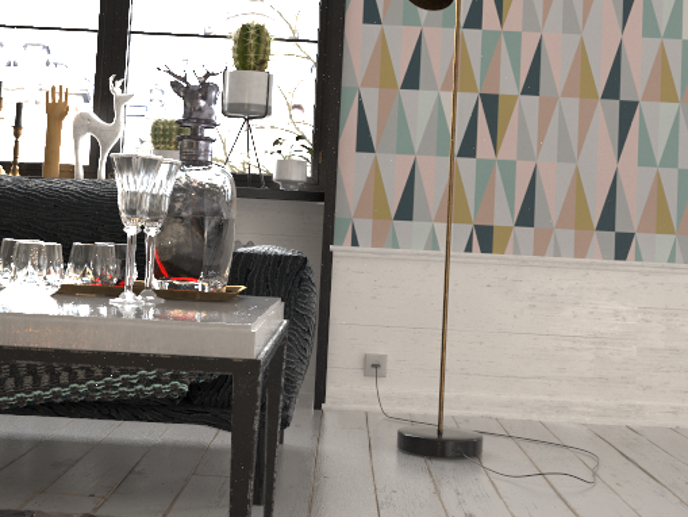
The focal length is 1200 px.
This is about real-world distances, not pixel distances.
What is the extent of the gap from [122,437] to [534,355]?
1.62m

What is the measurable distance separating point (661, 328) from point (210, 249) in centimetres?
282

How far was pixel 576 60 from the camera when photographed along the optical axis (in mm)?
4460

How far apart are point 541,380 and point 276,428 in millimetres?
2419

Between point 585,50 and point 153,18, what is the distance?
106ft

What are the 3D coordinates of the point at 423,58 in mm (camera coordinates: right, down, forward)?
(301, -750, 4458)

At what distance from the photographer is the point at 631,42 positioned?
4459 mm

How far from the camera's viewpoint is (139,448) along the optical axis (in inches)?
136

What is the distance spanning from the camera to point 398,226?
14.7 feet

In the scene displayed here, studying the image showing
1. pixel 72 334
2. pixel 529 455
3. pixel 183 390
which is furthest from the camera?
pixel 529 455

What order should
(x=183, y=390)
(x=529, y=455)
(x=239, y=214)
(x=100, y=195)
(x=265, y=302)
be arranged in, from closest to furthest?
(x=265, y=302)
(x=183, y=390)
(x=100, y=195)
(x=529, y=455)
(x=239, y=214)

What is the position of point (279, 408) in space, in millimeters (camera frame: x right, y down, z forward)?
(-118, 270, 2212)

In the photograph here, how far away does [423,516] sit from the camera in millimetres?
2811

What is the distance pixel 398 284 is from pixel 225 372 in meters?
2.98

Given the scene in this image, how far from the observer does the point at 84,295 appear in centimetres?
196

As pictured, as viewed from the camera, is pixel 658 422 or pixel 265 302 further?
pixel 658 422

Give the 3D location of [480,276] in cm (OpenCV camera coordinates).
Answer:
(51, 6, 447)

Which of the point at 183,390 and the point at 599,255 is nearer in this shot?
the point at 183,390

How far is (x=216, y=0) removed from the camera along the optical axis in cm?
3528

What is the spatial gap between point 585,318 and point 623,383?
0.27 m

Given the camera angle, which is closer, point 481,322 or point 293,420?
point 293,420

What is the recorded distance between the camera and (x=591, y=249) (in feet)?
14.7

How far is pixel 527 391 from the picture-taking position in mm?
4475
